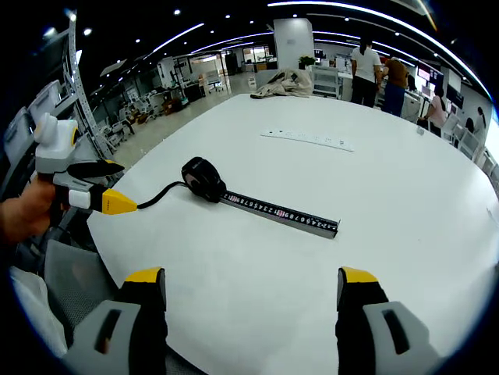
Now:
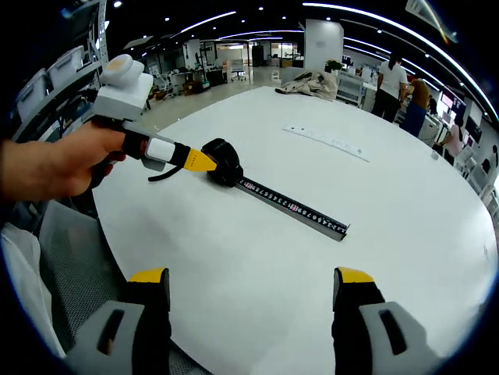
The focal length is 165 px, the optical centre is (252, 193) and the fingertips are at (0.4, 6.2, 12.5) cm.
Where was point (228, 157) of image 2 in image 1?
[207, 174]
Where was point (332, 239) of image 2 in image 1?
[324, 238]
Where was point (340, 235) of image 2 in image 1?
[332, 233]
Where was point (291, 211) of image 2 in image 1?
[279, 217]
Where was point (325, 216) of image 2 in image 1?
[313, 217]
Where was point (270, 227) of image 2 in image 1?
[260, 236]
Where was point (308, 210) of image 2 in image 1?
[295, 213]
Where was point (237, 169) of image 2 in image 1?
[219, 184]
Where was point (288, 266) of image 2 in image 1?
[282, 272]
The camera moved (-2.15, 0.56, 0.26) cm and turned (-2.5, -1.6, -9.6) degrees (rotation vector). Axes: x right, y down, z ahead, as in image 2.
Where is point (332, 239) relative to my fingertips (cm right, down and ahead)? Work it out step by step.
Same point in image 1: (324, 238)
Lens distortion: too large to triangulate
Estimated depth: about 25.1 cm
Right of the camera: about 13.7 cm
Down from the camera: about 7.8 cm
Offset = (right, down, depth) - fingertips = (13.7, 7.8, 25.1) - (0.4, 6.2, 12.5) = (13.3, 1.6, 12.6) cm
Would the fingertips close on that exact spot? no
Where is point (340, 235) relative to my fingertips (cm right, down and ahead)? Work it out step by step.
Same point in image 1: (332, 233)
Lens distortion: too large to triangulate
Estimated depth: about 24.1 cm
Right of the camera: about 14.7 cm
Down from the camera: about 7.0 cm
Offset = (right, down, depth) - fingertips = (14.7, 7.0, 24.1) - (0.4, 6.2, 12.5) = (14.3, 0.8, 11.6) cm
Would the fingertips close on that exact spot? no
